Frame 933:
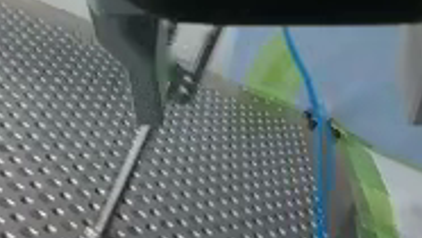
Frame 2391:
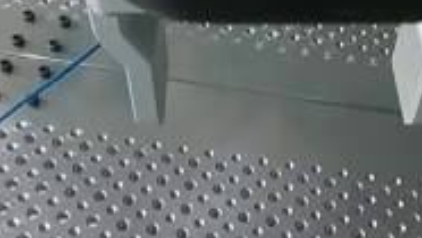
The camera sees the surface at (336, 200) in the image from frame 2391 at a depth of 19.4in.
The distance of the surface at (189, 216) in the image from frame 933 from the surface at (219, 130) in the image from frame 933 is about 6.8in.
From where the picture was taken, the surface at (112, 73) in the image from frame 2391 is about 21.7in away.
